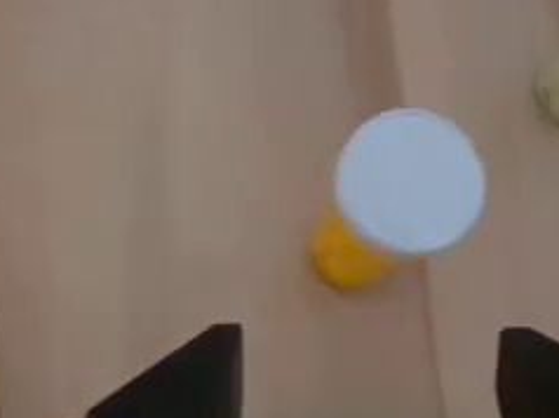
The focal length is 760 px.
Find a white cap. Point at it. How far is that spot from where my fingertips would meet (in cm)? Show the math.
Where the fingertips would meet: pixel (381, 367), depth ≈ 11.0 cm
White cap: pixel (412, 184), depth ≈ 14.0 cm
Ahead = object depth - fingertip depth = 14.0 - 11.0 = 3.0 cm
Right of the fingertips ≈ 0.9 cm
Down from the fingertips ≈ -2.8 cm
Total distance = √(ahead² + right² + down²) = √(3.0² + 0.9² + (-2.8)²) = 4.2 cm
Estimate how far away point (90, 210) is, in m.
0.19
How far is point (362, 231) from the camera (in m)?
0.14
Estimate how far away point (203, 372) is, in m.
0.09
